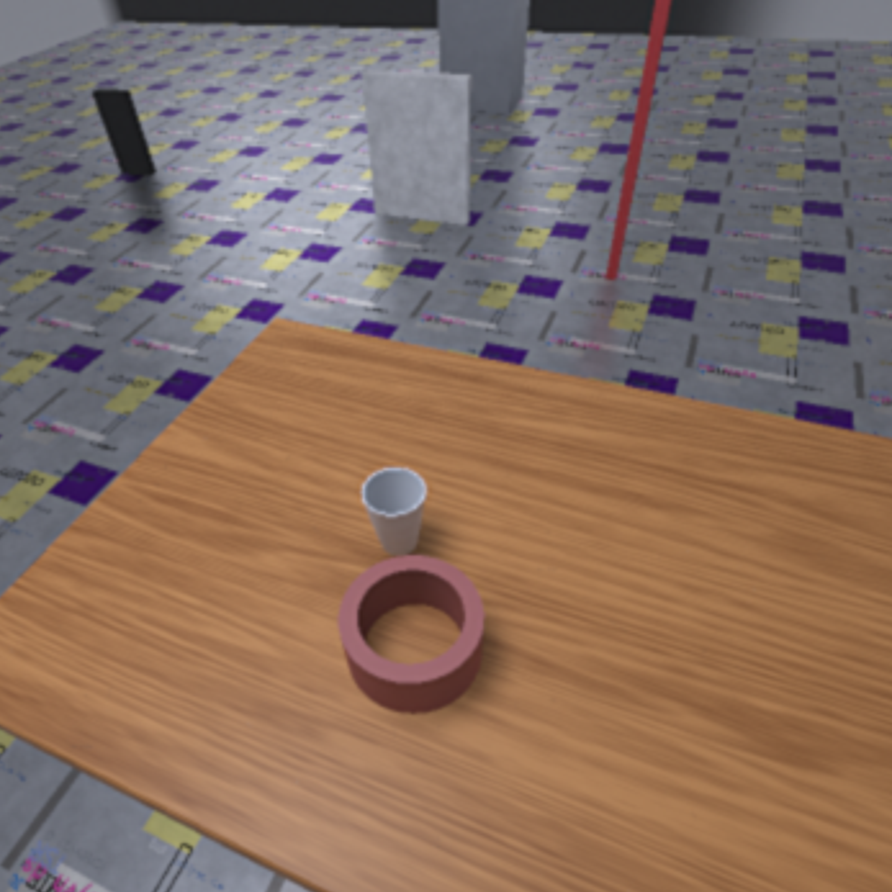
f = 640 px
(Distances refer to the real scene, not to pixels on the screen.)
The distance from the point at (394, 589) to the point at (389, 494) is 8.8 cm.
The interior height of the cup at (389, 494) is 5.8 cm.
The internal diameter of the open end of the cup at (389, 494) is 4.8 cm.
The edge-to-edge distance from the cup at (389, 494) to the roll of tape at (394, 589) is 2.9 cm.
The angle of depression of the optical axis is 43°.
